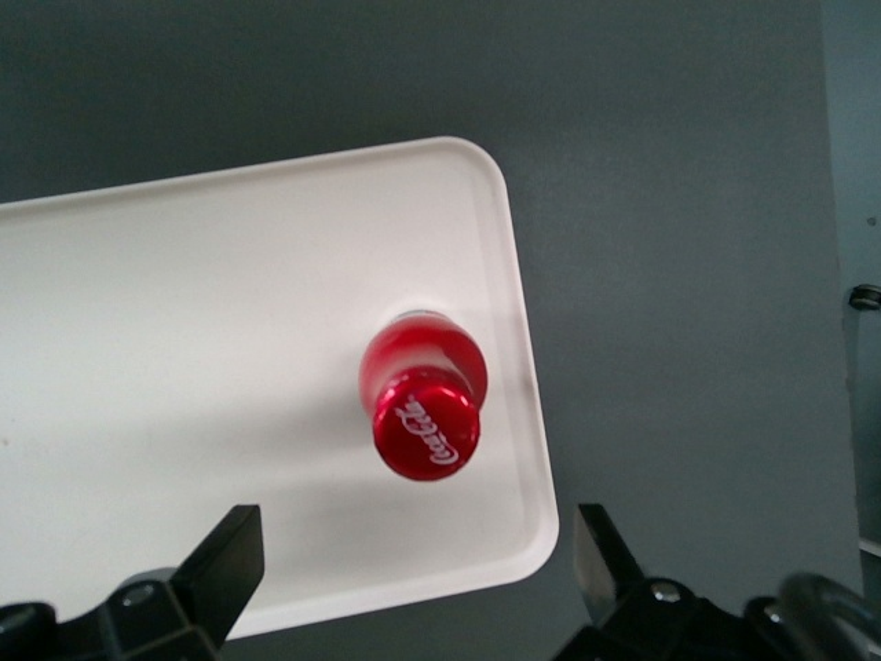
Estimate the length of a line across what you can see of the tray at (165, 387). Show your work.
Actual size ~ 27.1 cm
Edges: (220, 172), (289, 627)
Size in pixels = sqrt((289 - 220)**2 + (627 - 172)**2) = 460 px
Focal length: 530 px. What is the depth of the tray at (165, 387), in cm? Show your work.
Depth = focal length * actual size / size in pixels = 530 * 27.1 / 460 = 31.2 cm
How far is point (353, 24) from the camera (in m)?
0.30
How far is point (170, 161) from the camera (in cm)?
29.9
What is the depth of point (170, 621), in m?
0.09
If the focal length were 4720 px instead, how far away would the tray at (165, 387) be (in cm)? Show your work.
Depth = focal length * actual size / size in pixels = 4720 * 27.1 / 460 = 278.1 cm
